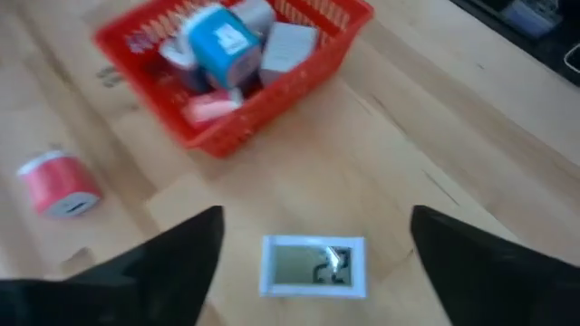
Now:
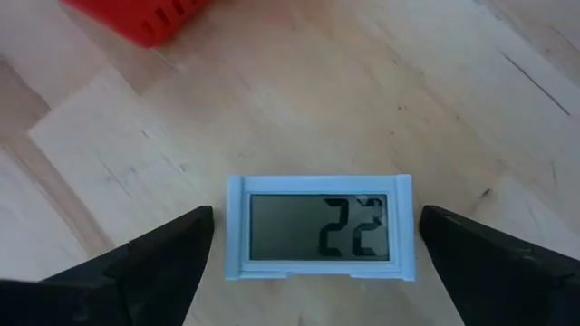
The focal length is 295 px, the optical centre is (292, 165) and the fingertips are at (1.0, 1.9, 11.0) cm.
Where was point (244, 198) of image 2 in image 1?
[271, 248]
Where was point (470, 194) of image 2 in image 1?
[403, 251]
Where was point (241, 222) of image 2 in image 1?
[270, 261]
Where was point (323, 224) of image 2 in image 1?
[316, 264]
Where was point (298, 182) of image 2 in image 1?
[302, 240]
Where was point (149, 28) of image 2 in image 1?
[221, 148]
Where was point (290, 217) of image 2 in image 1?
[297, 260]
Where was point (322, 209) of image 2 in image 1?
[315, 256]
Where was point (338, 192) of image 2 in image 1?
[324, 246]
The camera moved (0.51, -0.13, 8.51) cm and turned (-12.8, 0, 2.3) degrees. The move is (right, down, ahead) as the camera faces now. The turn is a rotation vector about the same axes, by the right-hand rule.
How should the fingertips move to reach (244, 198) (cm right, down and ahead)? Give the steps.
Match in image 1: (271, 248)
Lens distortion: small
With the camera's turn undone = (271, 248) rotated by (12.8, 0, -2.3) degrees = (274, 181)
Disparity in x = 274 - 244 = 30 px
Pixels from centre = 274 - 292 = -18 px
Depth = (focal length × move right - pixels from centre × move ahead) / disparity = (295 × 0.51 - (-18) × 8.51) / 30 = (150.45 - (-153.18)) / 30 = 303.63 / 30 = 10.1 cm
Right of the camera = (x - centre x) × depth / focal length = (244 - 292) × 10.1 / 295 = -1.6 cm
Down from the camera = (y - centre y) × depth / focal length = (198 - 165) × 10.1 / 295 = 1.1 cm
Offset = (right, down, depth) - fingertips = (-1.6, 1.1, 10.1) - (1.0, 1.9, 11.0) = (-2.6, -0.8, -0.9) cm
Would the fingertips close on that exact spot? maybe
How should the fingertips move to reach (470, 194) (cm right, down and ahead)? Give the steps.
Match in image 1: (403, 251)
Lens distortion: small
With the camera's turn undone = (403, 251) rotated by (12.8, 0, -2.3) degrees = (401, 179)
Disparity in x = 401 - 470 = -69 px
Pixels from centre = 401 - 292 = 109 px
Depth = (focal length × move right - pixels from centre × move ahead) / disparity = (295 × 0.51 - 109 × 8.51) / (-69) = (150.45 - 927.59) / (-69) = -777.14 / (-69) = 11.3 cm
Right of the camera = (x - centre x) × depth / focal length = (470 - 292) × 11.3 / 295 = 6.8 cm
Down from the camera = (y - centre y) × depth / focal length = (194 - 165) × 11.3 / 295 = 1.1 cm
Offset = (right, down, depth) - fingertips = (6.8, 1.1, 11.3) - (1.0, 1.9, 11.0) = (5.8, -0.8, 0.3) cm
Would the fingertips close on that exact spot? no
